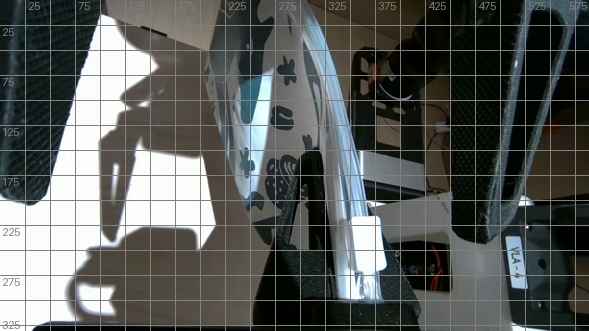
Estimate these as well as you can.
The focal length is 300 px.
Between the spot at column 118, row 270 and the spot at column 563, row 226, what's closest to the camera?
spot at column 118, row 270
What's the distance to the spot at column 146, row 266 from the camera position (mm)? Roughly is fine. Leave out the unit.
214
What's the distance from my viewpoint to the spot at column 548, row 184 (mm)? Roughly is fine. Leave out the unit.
1199
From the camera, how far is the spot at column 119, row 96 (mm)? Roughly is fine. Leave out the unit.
237
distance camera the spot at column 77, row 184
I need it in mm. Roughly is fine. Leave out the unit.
210
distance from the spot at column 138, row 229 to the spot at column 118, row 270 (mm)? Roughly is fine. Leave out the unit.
30
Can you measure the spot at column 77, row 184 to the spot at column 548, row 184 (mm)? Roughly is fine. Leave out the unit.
1555
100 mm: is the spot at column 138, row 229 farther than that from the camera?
Yes.
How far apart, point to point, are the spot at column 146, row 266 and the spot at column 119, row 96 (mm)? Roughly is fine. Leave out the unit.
134
